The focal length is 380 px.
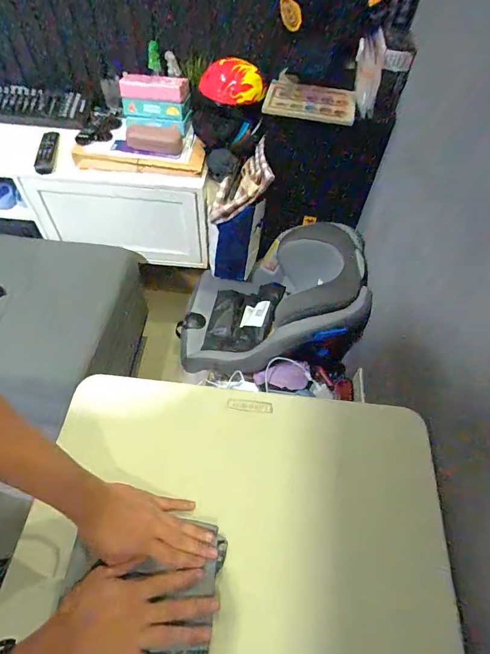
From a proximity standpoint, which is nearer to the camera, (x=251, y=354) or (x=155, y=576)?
(x=155, y=576)

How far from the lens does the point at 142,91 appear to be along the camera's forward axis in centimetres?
112.4

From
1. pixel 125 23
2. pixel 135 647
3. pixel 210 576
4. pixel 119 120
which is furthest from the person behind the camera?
pixel 119 120

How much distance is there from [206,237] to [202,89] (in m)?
0.415

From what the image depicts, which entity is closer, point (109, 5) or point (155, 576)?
point (155, 576)

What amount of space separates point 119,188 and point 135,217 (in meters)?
0.106

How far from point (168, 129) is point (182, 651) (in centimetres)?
117.2

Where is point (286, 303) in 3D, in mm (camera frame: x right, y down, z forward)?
(123, -71, 1119)

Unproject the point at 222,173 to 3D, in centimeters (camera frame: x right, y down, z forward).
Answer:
(-6.8, -47.8, 116.9)

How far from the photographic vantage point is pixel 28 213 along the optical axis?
1.274m

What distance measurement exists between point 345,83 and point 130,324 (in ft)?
3.581

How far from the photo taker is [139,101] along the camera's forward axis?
1.111m

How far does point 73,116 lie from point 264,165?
0.734 m

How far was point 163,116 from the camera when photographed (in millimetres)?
1128

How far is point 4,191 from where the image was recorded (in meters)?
1.228

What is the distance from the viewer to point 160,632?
449mm

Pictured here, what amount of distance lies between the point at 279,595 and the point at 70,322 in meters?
1.250

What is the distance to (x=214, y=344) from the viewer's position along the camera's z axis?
130.0 centimetres

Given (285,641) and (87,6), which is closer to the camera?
(285,641)

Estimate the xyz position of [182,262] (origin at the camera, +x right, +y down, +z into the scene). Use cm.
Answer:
(-22.9, -23.5, 137.6)

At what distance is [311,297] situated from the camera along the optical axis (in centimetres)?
109.0

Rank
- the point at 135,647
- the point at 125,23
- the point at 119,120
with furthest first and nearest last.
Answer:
the point at 119,120 → the point at 125,23 → the point at 135,647

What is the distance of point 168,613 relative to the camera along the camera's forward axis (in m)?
0.459
